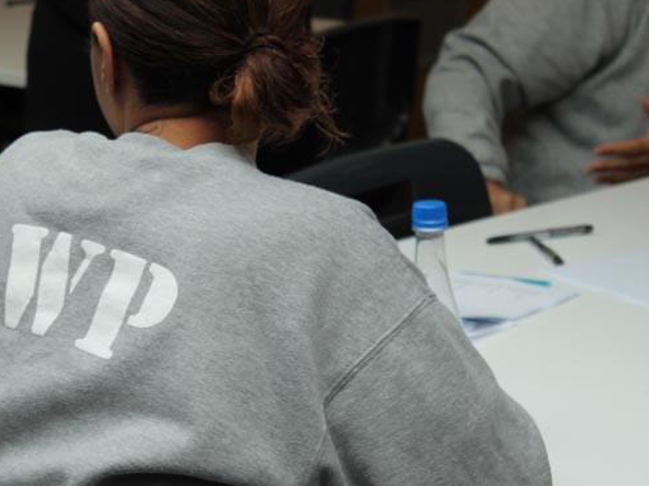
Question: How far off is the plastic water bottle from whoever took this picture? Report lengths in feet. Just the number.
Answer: 8.1

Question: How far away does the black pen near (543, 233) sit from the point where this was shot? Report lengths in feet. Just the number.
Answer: 9.7

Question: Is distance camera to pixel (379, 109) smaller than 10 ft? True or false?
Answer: False

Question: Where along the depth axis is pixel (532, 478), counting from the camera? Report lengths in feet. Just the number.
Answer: 7.0

